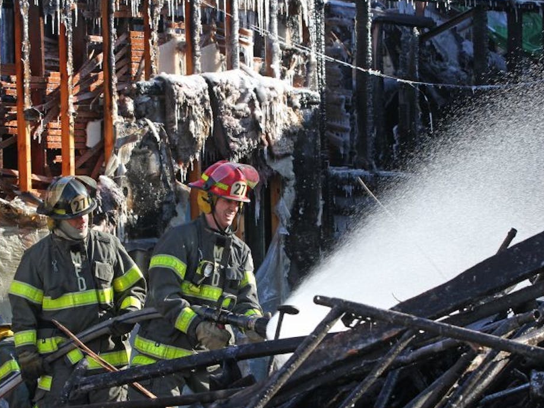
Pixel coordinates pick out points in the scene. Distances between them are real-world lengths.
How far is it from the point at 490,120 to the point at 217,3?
5.65 m

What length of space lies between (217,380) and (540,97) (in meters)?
13.6

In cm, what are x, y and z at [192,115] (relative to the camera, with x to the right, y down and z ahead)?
(-95, -105, 1371)

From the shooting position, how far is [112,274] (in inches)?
277

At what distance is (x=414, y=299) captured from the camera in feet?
19.0

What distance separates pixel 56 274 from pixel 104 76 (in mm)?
6750

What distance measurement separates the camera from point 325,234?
1586 cm

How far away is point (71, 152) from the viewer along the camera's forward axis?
511 inches

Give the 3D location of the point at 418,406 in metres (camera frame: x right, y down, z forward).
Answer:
(0.62, 0.85, 4.89)

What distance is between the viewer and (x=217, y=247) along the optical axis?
7271 millimetres

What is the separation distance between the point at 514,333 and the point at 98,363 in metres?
2.48

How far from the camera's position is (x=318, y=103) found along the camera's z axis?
15.6 m

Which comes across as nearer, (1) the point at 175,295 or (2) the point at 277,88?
(1) the point at 175,295

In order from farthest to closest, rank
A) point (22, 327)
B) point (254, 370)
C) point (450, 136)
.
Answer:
1. point (450, 136)
2. point (254, 370)
3. point (22, 327)

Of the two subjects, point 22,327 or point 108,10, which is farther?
point 108,10

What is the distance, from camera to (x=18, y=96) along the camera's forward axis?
42.0ft

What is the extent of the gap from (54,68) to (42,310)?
355 inches

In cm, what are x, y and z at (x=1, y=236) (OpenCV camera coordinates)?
(-289, 35, 1222)

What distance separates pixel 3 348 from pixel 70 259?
0.74 metres

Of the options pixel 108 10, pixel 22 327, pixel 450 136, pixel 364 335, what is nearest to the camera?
pixel 364 335

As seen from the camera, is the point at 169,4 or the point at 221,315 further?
the point at 169,4

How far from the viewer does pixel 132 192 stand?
43.8ft

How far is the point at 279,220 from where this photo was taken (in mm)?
15276
